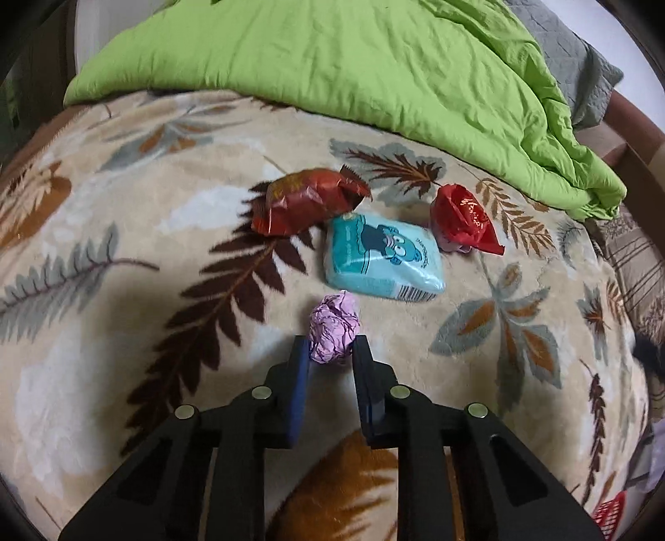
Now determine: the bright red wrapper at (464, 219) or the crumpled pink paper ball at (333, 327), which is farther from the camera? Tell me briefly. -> I'd go with the bright red wrapper.
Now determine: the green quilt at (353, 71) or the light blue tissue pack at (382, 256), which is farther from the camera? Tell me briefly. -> I'd go with the green quilt.
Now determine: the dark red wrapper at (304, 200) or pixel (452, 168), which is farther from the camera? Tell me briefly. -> I'd go with pixel (452, 168).
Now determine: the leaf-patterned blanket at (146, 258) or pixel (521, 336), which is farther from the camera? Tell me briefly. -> I'd go with pixel (521, 336).
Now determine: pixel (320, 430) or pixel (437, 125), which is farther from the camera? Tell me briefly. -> I'd go with pixel (437, 125).
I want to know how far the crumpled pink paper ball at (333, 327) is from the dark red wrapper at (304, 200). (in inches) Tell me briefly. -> Straight line: 2.9in.
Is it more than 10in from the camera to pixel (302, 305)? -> no
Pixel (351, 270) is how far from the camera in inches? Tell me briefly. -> 5.5in, roughly.
